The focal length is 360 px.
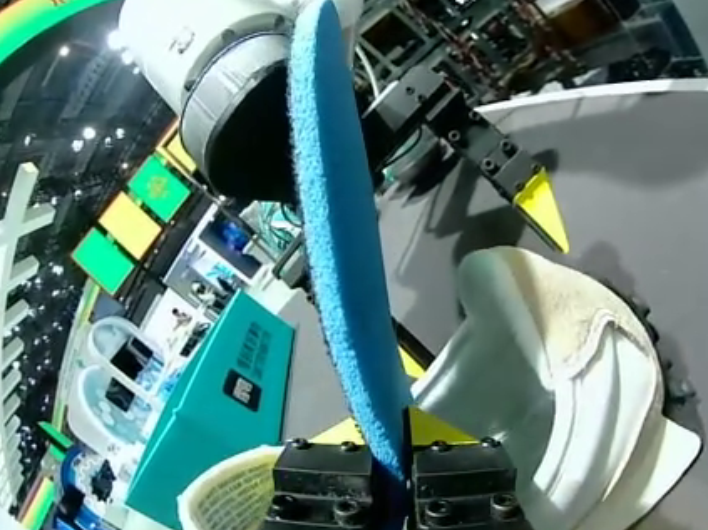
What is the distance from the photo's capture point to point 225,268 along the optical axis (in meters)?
5.155

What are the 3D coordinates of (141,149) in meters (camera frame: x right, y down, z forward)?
(-4.105, -2.173, 5.604)

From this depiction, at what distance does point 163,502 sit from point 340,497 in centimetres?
52.3

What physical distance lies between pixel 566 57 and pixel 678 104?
108.37 inches

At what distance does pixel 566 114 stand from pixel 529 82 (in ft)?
8.956

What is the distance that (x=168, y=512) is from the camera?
1.293 ft

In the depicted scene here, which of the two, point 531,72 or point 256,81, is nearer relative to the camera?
point 256,81

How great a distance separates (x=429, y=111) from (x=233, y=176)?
9.1 cm

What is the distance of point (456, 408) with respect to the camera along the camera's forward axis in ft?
0.395

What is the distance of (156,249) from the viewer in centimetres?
597.5

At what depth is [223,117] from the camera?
10.9cm

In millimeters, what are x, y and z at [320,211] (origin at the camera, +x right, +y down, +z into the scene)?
(-7, -12, 76)

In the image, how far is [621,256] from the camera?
0.601ft

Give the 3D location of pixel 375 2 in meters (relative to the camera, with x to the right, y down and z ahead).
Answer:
(0.065, -1.686, 1.819)

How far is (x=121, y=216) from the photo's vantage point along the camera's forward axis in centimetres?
578.0

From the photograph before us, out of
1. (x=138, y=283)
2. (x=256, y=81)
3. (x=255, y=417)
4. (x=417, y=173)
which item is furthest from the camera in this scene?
(x=138, y=283)

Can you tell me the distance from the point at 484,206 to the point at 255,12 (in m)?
0.328

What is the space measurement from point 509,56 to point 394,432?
3.092 metres

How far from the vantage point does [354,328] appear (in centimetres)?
7.9

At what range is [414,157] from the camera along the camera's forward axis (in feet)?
1.951

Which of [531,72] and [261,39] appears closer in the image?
[261,39]

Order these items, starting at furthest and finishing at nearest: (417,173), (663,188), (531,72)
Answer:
(531,72) > (417,173) > (663,188)

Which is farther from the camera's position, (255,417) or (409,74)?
(255,417)
